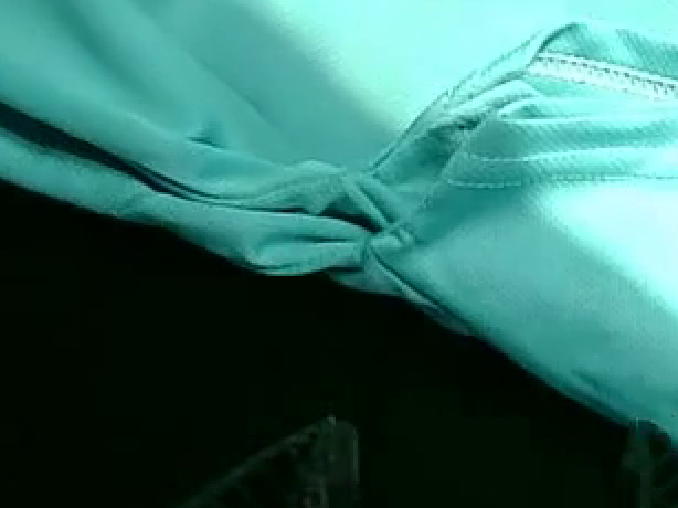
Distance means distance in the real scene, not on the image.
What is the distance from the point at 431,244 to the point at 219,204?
51 mm

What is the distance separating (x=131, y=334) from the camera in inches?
10.22

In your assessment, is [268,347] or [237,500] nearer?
[237,500]

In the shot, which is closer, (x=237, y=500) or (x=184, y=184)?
(x=237, y=500)

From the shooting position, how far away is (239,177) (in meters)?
0.24

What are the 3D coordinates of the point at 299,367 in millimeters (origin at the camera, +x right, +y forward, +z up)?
(-10, 260, -30)

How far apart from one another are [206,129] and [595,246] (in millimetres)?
95

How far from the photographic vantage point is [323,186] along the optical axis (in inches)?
9.32

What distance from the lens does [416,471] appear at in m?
0.26

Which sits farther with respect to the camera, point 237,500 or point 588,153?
point 588,153

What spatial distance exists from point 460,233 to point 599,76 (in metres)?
0.05

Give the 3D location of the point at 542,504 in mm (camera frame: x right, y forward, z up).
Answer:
(54, 264, -67)

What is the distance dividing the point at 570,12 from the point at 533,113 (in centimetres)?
2.9

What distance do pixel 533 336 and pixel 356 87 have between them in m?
0.07

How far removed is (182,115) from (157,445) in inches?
3.44

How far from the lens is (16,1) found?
24.5 centimetres

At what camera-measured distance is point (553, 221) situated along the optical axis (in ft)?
0.76

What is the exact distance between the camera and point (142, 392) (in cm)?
26.2

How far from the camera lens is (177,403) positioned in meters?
0.26

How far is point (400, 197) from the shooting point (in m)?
0.24

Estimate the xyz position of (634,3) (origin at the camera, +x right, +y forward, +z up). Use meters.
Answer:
(0.071, 0.241, 0.060)
